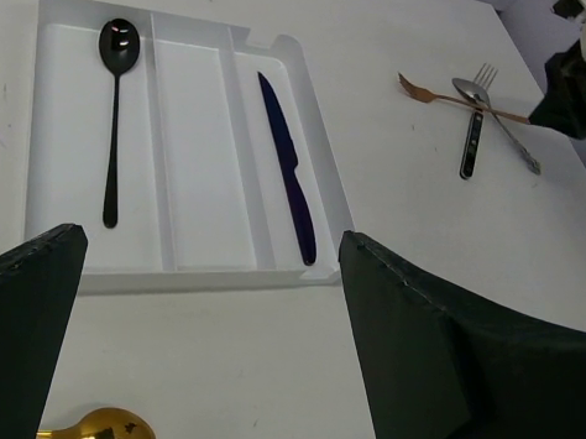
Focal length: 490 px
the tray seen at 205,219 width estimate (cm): 26.7
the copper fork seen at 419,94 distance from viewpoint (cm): 60.2
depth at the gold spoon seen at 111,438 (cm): 29.8
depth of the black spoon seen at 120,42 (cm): 43.7
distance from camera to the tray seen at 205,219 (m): 0.404
